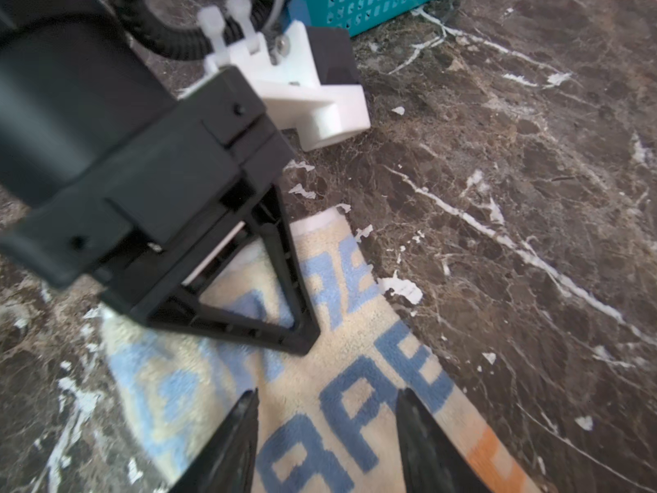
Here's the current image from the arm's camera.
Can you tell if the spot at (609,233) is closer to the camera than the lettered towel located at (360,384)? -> No
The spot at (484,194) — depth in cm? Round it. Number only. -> 20
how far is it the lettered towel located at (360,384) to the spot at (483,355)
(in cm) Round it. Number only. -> 8
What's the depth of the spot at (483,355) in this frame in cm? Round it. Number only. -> 16
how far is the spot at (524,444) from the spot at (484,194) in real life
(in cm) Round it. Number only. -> 15
